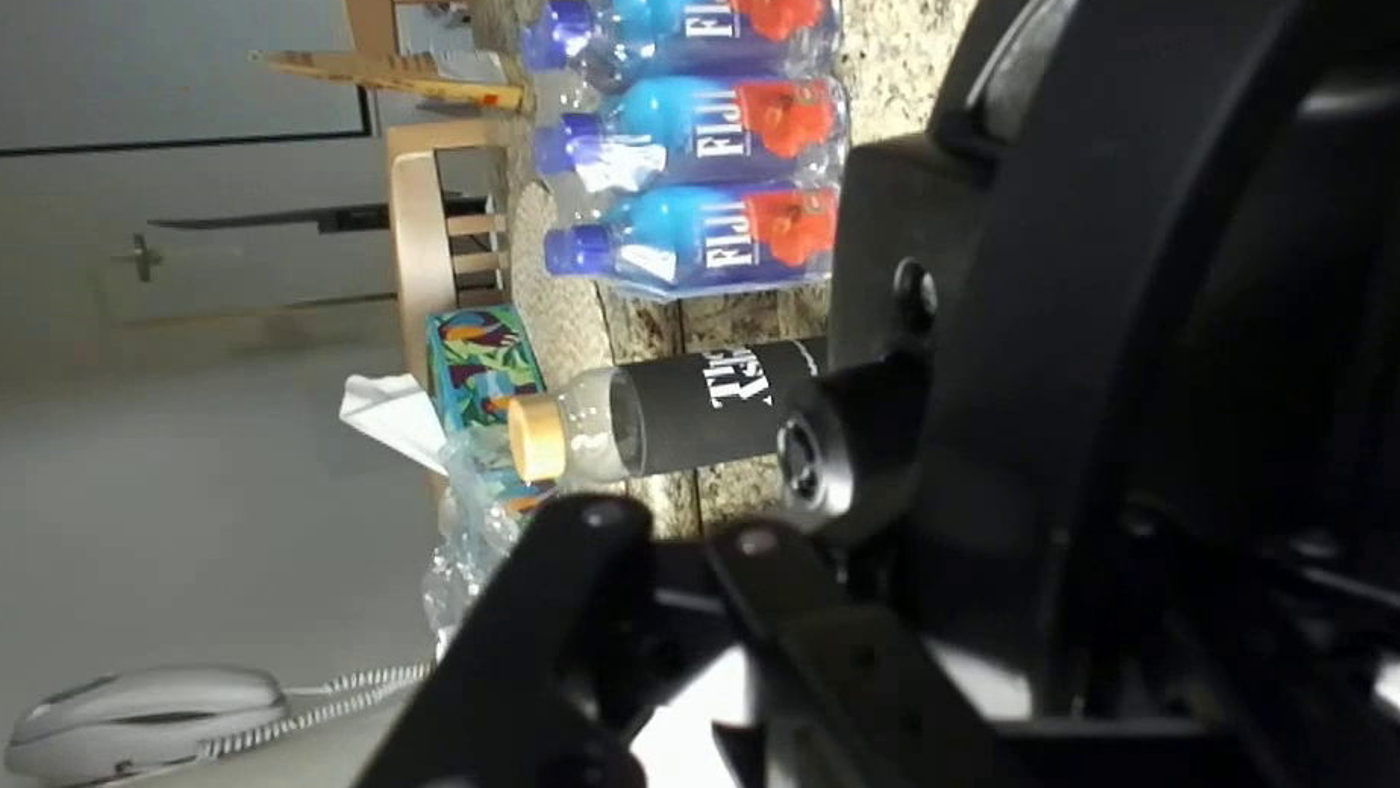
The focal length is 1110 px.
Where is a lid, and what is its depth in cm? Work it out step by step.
Location: (538, 440)
Opposite edges: (531, 394), (543, 479)
Span in pixels = sqrt((543 - 531)**2 + (479 - 394)**2) = 86 px
Actual span ~ 5.0 cm
Distance = focal length * actual span / span in pixels = 1110 * 5.0 / 86 = 64.5 cm
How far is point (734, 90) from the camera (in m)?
0.66
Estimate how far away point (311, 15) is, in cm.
353.1
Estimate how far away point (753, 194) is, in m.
0.68
